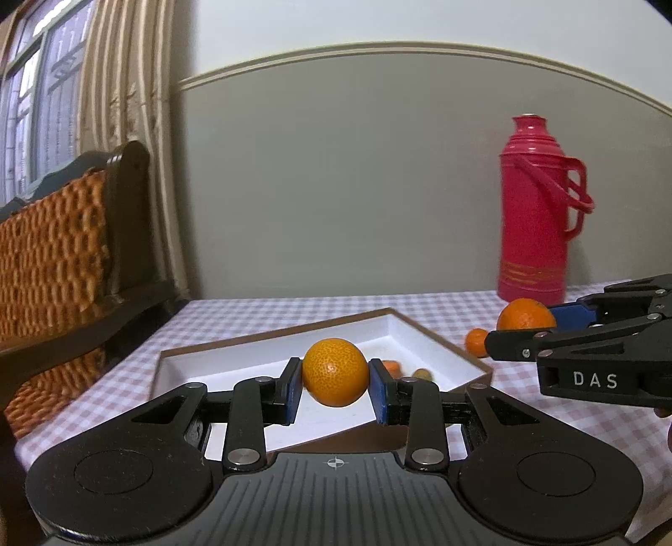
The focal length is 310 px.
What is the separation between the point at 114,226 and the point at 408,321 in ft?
1.974

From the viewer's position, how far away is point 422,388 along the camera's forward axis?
3.87 inches

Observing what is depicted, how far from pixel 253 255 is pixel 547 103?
801mm

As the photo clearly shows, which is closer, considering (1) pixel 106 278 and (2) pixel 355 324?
(2) pixel 355 324

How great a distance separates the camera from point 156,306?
629 millimetres

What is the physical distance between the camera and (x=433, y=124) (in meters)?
0.577

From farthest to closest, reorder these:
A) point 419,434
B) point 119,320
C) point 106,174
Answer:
point 106,174, point 119,320, point 419,434

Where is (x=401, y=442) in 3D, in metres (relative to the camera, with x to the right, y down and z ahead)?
(0.057, 0.133, 0.245)

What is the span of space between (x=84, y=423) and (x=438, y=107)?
817 mm

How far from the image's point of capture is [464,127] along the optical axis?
1.865ft

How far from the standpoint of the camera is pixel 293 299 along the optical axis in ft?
2.184

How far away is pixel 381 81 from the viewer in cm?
56.1

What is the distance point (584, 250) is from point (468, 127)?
421 millimetres

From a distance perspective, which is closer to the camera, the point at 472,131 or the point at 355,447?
the point at 355,447

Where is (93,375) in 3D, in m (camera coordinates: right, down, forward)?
(-0.527, 0.188, 0.516)

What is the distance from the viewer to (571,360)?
0.100 meters

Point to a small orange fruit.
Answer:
(392,366)

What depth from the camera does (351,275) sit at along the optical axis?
27.21 inches
